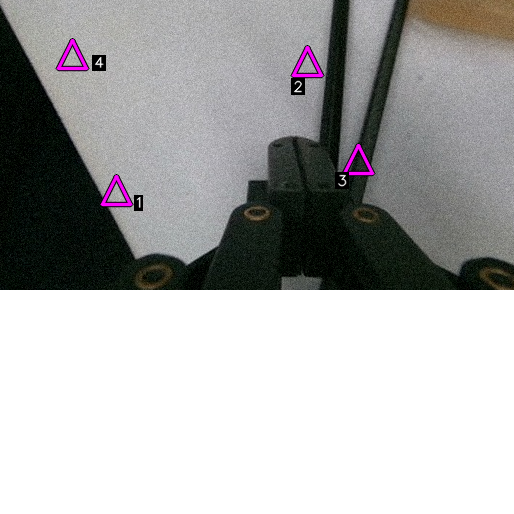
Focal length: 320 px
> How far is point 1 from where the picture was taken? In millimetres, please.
120 mm
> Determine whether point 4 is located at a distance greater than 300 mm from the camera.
no
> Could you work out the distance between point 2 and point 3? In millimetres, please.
42 mm
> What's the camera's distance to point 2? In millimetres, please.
122 mm
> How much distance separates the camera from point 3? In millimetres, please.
110 mm
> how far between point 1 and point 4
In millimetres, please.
64 mm
